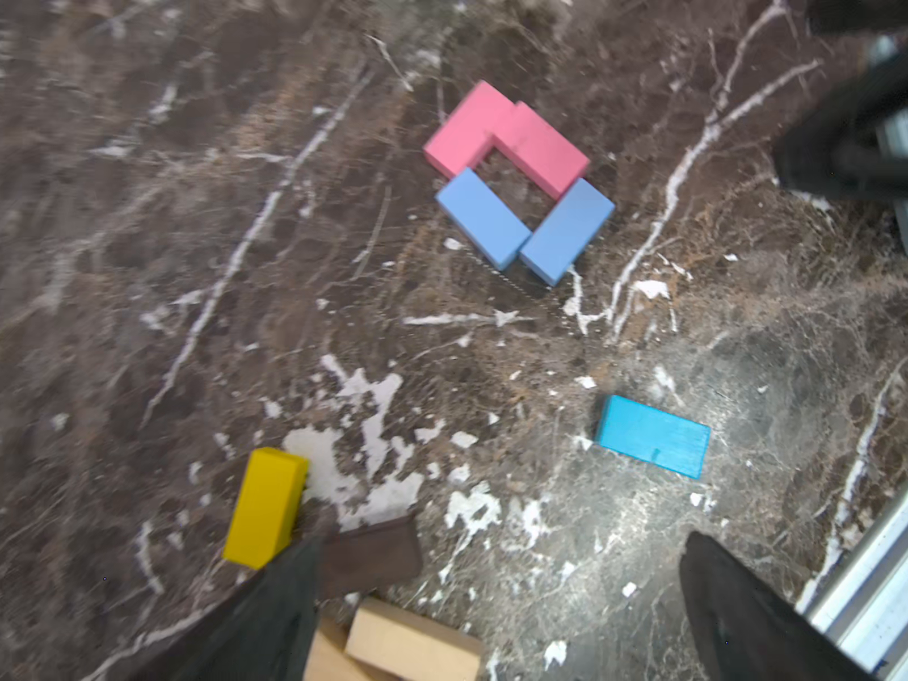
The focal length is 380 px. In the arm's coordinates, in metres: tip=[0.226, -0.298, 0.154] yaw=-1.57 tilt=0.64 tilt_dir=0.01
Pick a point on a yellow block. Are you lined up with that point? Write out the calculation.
Yellow block: pixel (264, 514)
Going straight down, the gripper lands at: (503, 466)
Offset right in the image ≈ -0.142 m
Offset up in the image ≈ -0.024 m
Image right, in the arm's axes = (cos(yaw), sin(yaw)) = (cos(-1.57), sin(-1.57)) = (0.001, -1.000)
Image up, in the arm's axes = (-sin(yaw), cos(yaw)) = (1.000, 0.001)
Move = offset right * image right + offset up * image up = -0.142 * (0.001, -1.000) + (-0.024) * (1.000, 0.001) = (-0.024, 0.142) m
Goal = tip + move = (0.226, -0.298) + (-0.024, 0.142) = (0.202, -0.156) m
Distance to move = sqrt((-0.024)^2 + 0.142^2) = 0.144 m
Lined up (within 0.02 m)? 0.144 >= 0.02, so no
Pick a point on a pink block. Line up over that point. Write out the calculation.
Pink block: pixel (461, 143)
Going straight down, the gripper lands at: (503, 466)
Offset right in the image ≈ -0.025 m
Offset up in the image ≈ 0.195 m
Image right, in the arm's axes = (cos(yaw), sin(yaw)) = (cos(-1.57), sin(-1.57)) = (0.001, -1.000)
Image up, in the arm's axes = (-sin(yaw), cos(yaw)) = (1.000, 0.001)
Move = offset right * image right + offset up * image up = -0.025 * (0.001, -1.000) + 0.195 * (1.000, 0.001) = (0.195, 0.025) m
Goal = tip + move = (0.226, -0.298) + (0.195, 0.025) = (0.421, -0.273) m
Distance to move = sqrt(0.195^2 + 0.025^2) = 0.197 m
Lined up already (within 0.02 m)? 0.197 >= 0.02, so no
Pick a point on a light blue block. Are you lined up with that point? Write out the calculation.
Light blue block: pixel (495, 230)
Going straight down, the gripper lands at: (503, 466)
Offset right in the image ≈ -0.003 m
Offset up in the image ≈ 0.138 m
Image right, in the arm's axes = (cos(yaw), sin(yaw)) = (cos(-1.57), sin(-1.57)) = (0.001, -1.000)
Image up, in the arm's axes = (-sin(yaw), cos(yaw)) = (1.000, 0.001)
Move = offset right * image right + offset up * image up = -0.003 * (0.001, -1.000) + 0.138 * (1.000, 0.001) = (0.138, 0.003) m
Goal = tip + move = (0.226, -0.298) + (0.138, 0.003) = (0.364, -0.295) m
Distance to move = sqrt(0.138^2 + 0.003^2) = 0.138 m
Lined up (within 0.02 m)? 0.138 >= 0.02, so no
